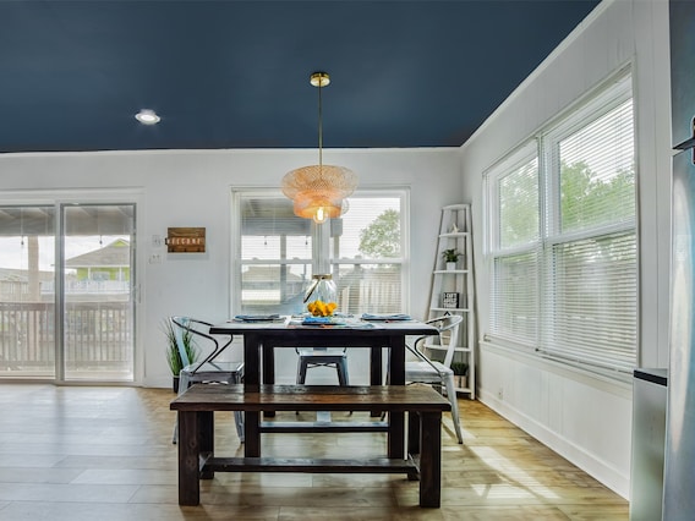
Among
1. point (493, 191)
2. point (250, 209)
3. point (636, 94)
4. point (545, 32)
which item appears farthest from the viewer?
point (250, 209)

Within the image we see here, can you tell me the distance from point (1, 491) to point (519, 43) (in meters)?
3.73

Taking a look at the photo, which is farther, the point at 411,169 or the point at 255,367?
the point at 411,169

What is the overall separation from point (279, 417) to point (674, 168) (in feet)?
10.6

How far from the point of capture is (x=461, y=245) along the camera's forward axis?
458 cm

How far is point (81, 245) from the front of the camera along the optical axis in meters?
4.92

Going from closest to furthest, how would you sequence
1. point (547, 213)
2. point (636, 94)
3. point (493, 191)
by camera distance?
point (636, 94)
point (547, 213)
point (493, 191)

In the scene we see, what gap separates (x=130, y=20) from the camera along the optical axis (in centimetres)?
240

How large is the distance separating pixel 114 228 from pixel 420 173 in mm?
3343

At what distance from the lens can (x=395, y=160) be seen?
476cm

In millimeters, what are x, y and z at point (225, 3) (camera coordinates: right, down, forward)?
(-604, -1279, 2255)

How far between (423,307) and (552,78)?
249 cm

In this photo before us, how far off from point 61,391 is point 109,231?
169 centimetres

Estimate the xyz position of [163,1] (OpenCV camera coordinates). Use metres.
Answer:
(-0.91, -1.28, 2.24)

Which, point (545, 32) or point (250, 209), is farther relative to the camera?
point (250, 209)

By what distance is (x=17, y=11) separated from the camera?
91.3 inches

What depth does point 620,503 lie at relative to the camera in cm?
214

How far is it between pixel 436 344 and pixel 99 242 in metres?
3.74

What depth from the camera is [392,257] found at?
4.80m

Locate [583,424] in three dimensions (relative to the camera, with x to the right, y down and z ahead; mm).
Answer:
(1337, 934, 2554)

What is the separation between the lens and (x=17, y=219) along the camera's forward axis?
16.5 ft

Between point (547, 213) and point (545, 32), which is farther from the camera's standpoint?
point (547, 213)

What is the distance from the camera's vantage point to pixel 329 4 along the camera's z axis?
2.27 meters
